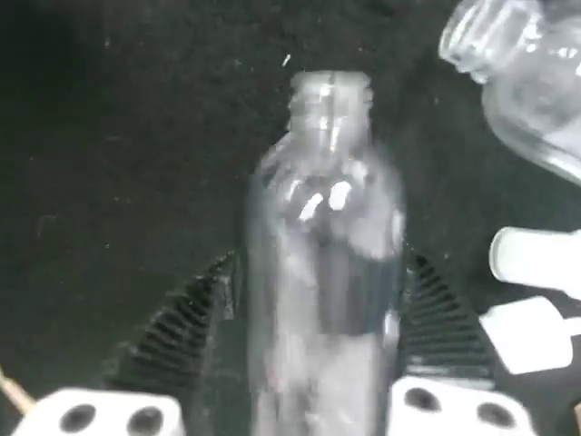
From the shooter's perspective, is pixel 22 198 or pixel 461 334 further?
pixel 22 198

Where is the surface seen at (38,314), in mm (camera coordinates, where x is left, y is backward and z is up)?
(86, -144, -35)

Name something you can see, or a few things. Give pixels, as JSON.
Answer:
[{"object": "uncapped bottle", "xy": [322, 182]}]

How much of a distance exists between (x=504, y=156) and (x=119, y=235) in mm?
125

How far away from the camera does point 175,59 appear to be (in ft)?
0.392

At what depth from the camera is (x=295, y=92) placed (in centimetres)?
12.2

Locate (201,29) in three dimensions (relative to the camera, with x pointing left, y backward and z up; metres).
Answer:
(0.024, -0.117, 0.052)

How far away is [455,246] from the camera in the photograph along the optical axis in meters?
0.138

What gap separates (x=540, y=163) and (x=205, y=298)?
0.354 ft

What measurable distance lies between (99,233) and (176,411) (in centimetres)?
7.9

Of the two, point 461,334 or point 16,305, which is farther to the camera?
point 16,305

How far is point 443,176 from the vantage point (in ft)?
0.429

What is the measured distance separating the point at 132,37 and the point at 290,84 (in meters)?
0.047

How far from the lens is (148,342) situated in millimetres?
92

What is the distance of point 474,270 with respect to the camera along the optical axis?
140 mm

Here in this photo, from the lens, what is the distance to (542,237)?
0.435 feet

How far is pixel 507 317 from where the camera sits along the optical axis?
0.137 meters

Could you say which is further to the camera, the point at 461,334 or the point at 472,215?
the point at 472,215
